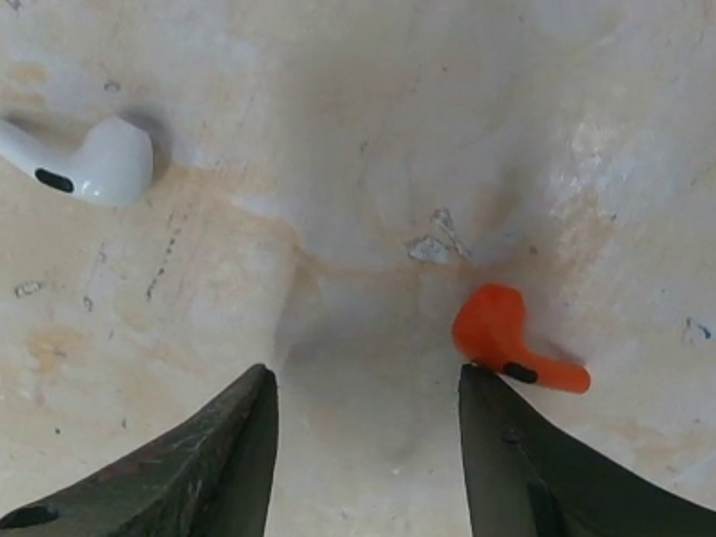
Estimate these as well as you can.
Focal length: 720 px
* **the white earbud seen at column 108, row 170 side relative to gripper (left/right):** Left
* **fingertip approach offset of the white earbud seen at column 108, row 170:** 1.7 centimeters
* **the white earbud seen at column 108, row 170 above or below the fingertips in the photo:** Above
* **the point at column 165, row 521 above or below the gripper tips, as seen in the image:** Below
